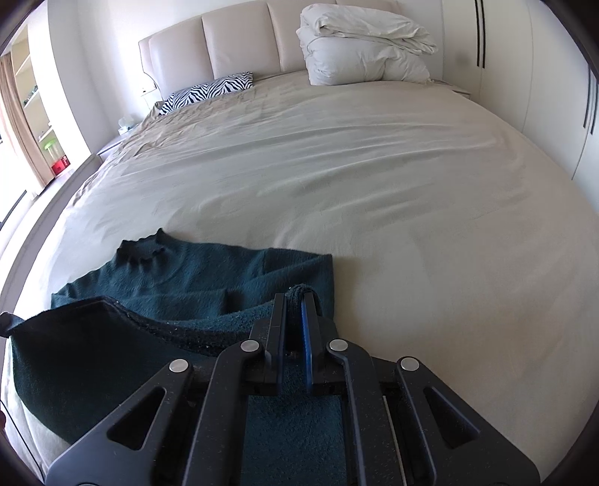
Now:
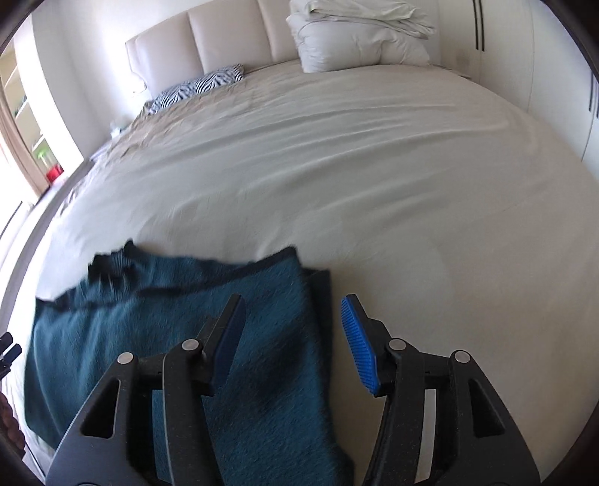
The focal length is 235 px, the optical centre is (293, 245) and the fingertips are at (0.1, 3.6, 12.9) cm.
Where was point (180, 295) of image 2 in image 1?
[210, 271]
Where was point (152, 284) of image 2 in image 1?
[183, 266]
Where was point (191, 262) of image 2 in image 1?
[220, 248]
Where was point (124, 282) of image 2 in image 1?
[154, 264]
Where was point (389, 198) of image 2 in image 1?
[381, 204]
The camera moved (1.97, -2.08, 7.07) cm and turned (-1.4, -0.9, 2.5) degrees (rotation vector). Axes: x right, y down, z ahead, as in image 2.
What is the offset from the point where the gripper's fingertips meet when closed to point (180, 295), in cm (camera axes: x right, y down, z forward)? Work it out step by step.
Same point in image 1: (210, 271)
Lens distortion: too large to triangulate
Depth ≈ 21.4 cm
Right of the camera ≈ -11.4 cm
Down from the camera ≈ 5.0 cm
From the fingertips = (right, down, depth) - fingertips = (-11.4, 5.0, 21.4) - (0.1, 3.6, 12.9) = (-11.5, 1.4, 8.5) cm
Between the fingers? no
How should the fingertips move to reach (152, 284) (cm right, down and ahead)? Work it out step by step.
Same point in image 1: (183, 266)
Lens distortion: too large to triangulate
Depth ≈ 22.9 cm
Right of the camera ≈ -16.0 cm
Down from the camera ≈ 4.5 cm
From the fingertips = (right, down, depth) - fingertips = (-16.0, 4.5, 22.9) - (0.1, 3.6, 12.9) = (-16.1, 0.9, 10.0) cm
Between the fingers? no
